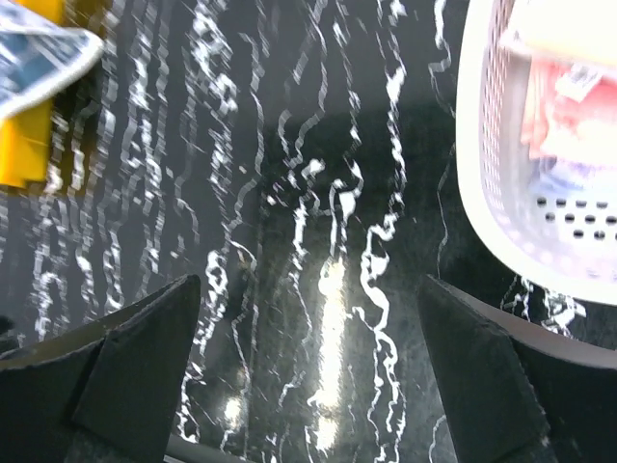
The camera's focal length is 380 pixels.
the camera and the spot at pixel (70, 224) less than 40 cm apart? no
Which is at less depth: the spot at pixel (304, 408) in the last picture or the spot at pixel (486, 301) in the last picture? The spot at pixel (304, 408) in the last picture and the spot at pixel (486, 301) in the last picture differ in depth, and the closer of them is the spot at pixel (486, 301) in the last picture.
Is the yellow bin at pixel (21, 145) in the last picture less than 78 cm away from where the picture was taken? yes
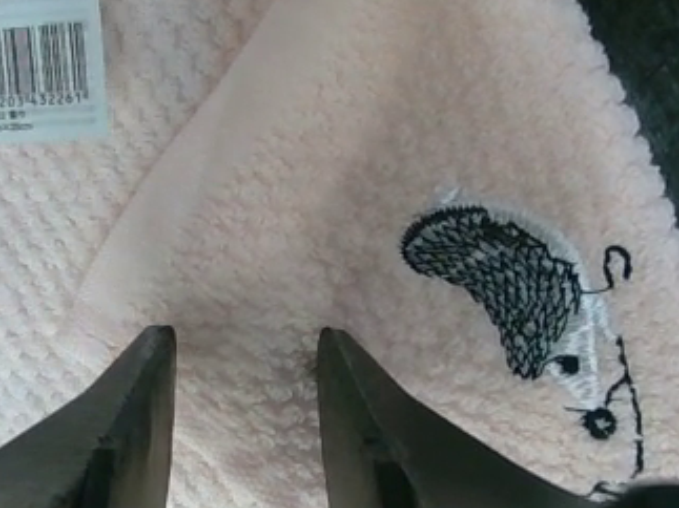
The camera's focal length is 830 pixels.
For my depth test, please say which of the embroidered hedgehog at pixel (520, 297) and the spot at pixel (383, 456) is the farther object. Looking at the embroidered hedgehog at pixel (520, 297) and the spot at pixel (383, 456), the one further back is the embroidered hedgehog at pixel (520, 297).
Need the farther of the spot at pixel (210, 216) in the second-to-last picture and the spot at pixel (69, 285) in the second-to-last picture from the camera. From the camera's viewpoint, the farther of the spot at pixel (210, 216) in the second-to-last picture and the spot at pixel (69, 285) in the second-to-last picture is the spot at pixel (69, 285) in the second-to-last picture.
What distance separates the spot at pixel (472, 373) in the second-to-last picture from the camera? Seen from the camera, the spot at pixel (472, 373) in the second-to-last picture lies at a depth of 9.9 cm.
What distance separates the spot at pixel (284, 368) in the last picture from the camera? The camera sees the spot at pixel (284, 368) in the last picture at a depth of 15.6 cm.
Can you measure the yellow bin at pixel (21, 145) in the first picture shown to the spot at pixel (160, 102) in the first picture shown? The real-world distance between the yellow bin at pixel (21, 145) in the first picture shown and the spot at pixel (160, 102) in the first picture shown is approximately 21.9 cm.
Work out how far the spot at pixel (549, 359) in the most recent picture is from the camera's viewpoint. The camera is separated from the spot at pixel (549, 359) in the most recent picture by 15.0 cm.
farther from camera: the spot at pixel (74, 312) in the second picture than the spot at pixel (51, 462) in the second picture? yes
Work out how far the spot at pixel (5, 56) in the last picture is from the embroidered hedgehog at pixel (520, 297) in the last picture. As the crow flies, the spot at pixel (5, 56) in the last picture to the embroidered hedgehog at pixel (520, 297) in the last picture is 10.2 cm.
